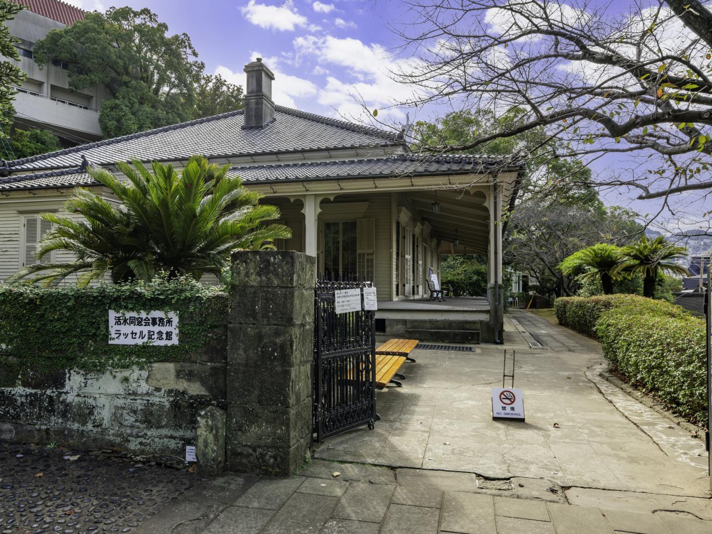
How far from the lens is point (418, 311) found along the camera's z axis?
1269 centimetres

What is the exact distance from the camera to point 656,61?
4595mm

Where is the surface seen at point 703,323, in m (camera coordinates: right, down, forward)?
(4.33, 0.70, 6.36)

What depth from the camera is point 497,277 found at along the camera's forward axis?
1178 cm

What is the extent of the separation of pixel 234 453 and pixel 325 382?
1066mm

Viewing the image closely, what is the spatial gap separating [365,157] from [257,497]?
13.8 m

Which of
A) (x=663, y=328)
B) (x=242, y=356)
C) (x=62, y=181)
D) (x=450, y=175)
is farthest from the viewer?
(x=62, y=181)

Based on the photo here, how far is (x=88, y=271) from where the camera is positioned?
8.82 m

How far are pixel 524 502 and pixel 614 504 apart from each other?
62cm

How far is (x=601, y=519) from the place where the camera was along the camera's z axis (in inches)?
129

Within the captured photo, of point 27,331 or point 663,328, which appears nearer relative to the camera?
point 27,331

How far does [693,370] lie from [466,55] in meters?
4.07

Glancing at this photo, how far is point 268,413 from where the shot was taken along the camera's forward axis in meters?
3.93

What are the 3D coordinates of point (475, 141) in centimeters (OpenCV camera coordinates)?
(128, -134, 537)

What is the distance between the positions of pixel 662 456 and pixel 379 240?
1088 centimetres

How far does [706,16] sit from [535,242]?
23.5 m

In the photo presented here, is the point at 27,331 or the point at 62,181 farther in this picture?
the point at 62,181

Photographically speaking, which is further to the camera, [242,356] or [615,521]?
[242,356]

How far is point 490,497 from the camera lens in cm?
359

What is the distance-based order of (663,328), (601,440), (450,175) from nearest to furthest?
1. (601,440)
2. (663,328)
3. (450,175)

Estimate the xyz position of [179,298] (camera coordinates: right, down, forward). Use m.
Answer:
(-1.50, 0.27, 4.20)

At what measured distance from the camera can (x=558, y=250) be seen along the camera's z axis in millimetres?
26089

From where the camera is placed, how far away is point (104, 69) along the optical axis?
33394 millimetres
